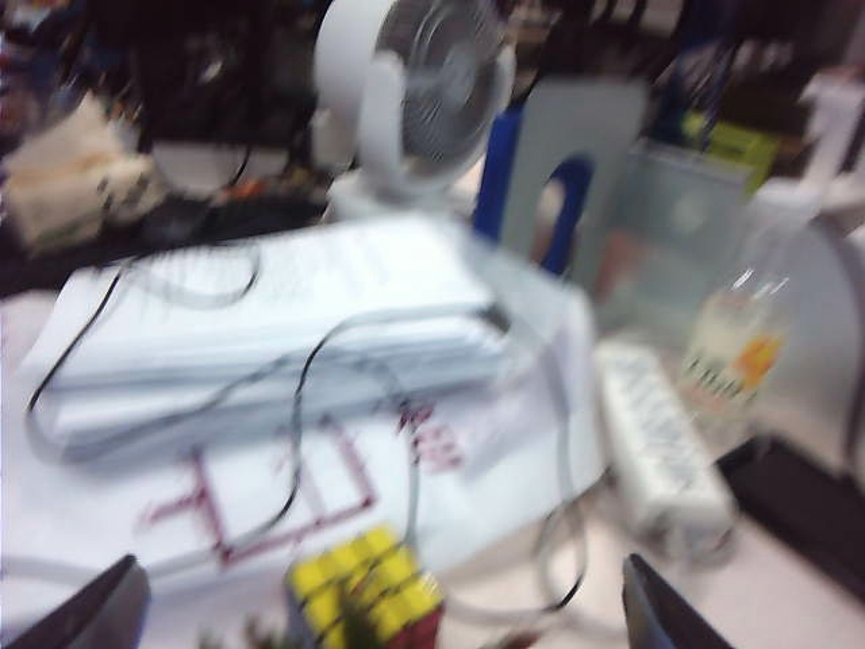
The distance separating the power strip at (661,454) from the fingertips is 36.6 cm.
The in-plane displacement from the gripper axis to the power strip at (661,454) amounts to 15.5 cm to the right and 21.5 cm down.
